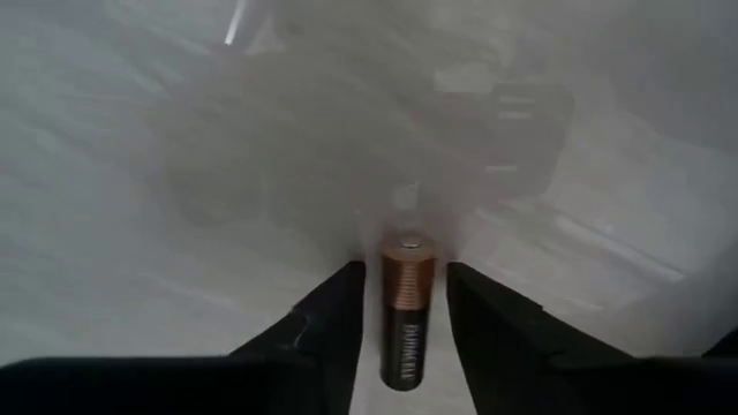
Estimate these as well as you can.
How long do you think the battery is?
1.8 inches.
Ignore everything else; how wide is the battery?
0.5 inches.
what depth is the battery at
3.9 inches.
